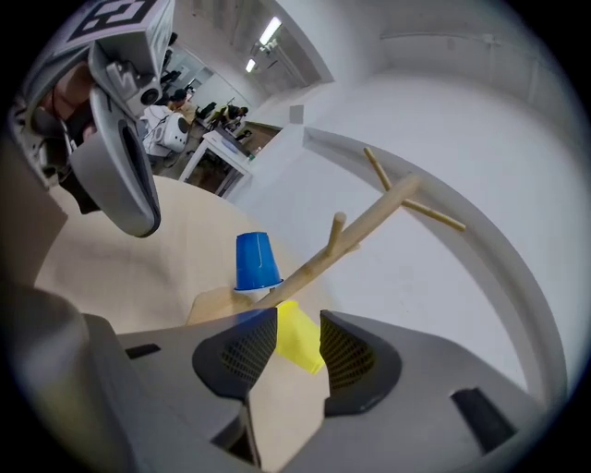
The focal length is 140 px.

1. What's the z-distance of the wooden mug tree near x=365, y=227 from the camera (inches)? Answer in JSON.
{"answer_in": 5.1}
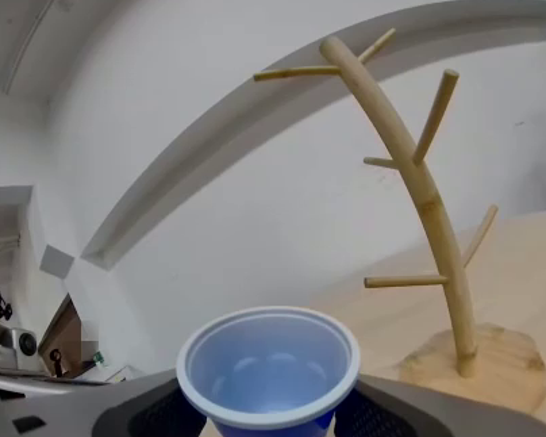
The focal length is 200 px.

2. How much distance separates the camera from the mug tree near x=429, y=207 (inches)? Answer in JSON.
{"answer_in": 5.2}
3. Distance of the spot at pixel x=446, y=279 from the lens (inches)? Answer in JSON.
{"answer_in": 5.0}
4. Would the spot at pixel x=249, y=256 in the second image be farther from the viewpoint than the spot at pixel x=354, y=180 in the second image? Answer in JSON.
{"answer": true}
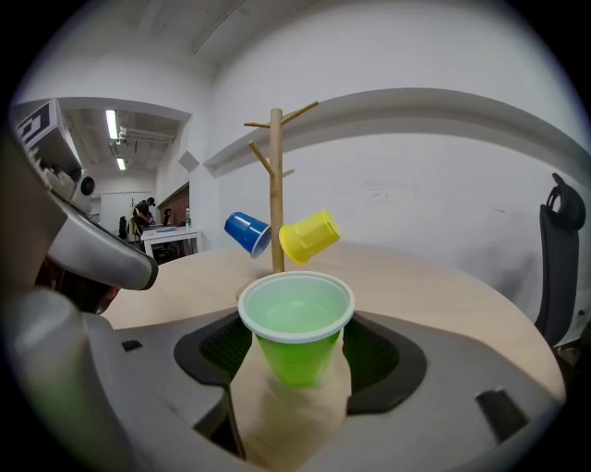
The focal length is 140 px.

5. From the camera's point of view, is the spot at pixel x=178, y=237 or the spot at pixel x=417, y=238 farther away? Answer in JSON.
{"answer": "spot at pixel x=178, y=237"}
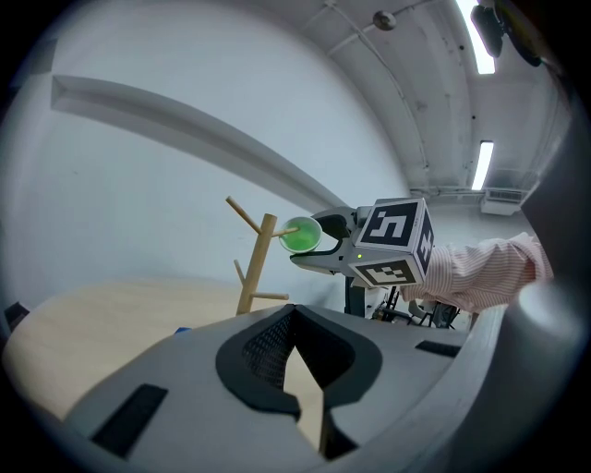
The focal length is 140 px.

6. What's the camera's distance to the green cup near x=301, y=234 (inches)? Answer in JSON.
{"answer_in": 9.7}
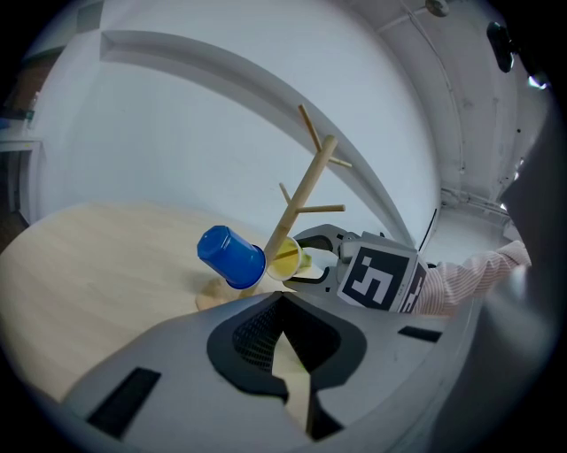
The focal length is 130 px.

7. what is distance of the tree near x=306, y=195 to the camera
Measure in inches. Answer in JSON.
{"answer_in": 7.4}
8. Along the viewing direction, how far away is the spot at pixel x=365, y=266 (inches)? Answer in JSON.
{"answer_in": 4.5}
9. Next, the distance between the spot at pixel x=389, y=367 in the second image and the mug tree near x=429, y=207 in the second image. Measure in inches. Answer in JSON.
{"answer_in": 8.1}
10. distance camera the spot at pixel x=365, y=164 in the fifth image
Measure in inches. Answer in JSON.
{"answer_in": 31.2}
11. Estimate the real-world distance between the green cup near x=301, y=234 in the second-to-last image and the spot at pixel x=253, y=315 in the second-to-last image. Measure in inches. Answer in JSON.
{"answer_in": 6.8}
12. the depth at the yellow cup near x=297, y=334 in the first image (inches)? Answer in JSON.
{"answer_in": 5.4}
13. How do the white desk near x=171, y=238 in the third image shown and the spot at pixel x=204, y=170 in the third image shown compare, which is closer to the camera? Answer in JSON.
{"answer": "white desk near x=171, y=238 in the third image shown"}
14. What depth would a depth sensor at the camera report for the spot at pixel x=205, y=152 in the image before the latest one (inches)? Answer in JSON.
{"answer_in": 23.3}
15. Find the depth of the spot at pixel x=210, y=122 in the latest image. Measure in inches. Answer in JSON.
{"answer_in": 21.1}
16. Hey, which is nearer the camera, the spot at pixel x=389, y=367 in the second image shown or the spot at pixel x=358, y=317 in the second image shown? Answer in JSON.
{"answer": "spot at pixel x=389, y=367 in the second image shown"}
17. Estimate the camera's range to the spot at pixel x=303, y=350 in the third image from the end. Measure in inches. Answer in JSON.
{"answer_in": 2.7}
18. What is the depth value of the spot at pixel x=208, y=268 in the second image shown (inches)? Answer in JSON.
{"answer_in": 34.2}
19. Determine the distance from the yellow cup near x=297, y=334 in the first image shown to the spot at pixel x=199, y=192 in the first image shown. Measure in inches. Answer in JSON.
{"answer_in": 19.3}
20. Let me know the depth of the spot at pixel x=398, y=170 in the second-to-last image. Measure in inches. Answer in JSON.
{"answer_in": 79.5}
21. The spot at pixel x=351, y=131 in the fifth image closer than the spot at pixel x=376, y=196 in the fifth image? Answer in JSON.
{"answer": true}
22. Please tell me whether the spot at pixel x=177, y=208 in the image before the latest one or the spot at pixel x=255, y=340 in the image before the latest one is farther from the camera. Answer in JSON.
{"answer": "spot at pixel x=177, y=208 in the image before the latest one"}
